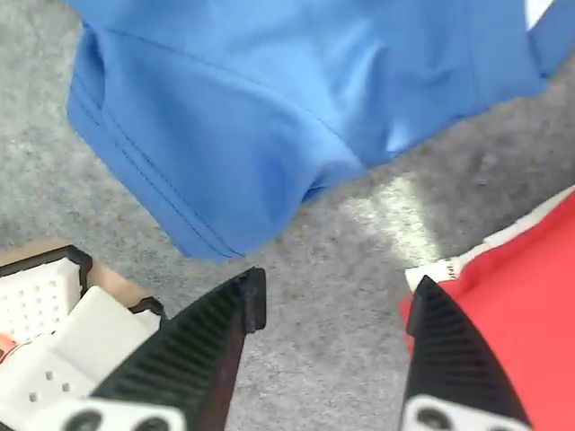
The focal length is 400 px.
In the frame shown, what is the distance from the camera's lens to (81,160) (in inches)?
8.16

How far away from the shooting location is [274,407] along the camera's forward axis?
285 mm

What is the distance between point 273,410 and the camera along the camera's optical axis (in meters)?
0.288

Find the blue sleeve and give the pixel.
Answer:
(207, 153)

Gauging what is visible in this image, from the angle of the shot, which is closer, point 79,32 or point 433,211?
point 79,32

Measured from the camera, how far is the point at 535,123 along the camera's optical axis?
18.8cm

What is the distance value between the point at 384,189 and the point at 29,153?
0.597ft

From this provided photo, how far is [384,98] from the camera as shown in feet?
0.557

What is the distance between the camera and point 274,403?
28.4 centimetres

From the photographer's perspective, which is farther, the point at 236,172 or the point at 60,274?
the point at 60,274

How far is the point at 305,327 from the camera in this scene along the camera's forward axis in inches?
9.89

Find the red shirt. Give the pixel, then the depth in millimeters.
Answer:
(512, 279), 170 millimeters

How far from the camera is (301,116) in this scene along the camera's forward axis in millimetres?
177

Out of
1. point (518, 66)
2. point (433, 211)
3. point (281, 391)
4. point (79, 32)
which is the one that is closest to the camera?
point (518, 66)

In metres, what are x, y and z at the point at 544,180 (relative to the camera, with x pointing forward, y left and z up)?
(0.200, -0.122, 0.017)

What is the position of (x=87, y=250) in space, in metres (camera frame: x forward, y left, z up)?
(0.232, 0.119, -0.019)

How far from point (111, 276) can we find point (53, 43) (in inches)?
5.03

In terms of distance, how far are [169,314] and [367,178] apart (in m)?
0.147

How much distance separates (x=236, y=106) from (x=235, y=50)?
0.023m
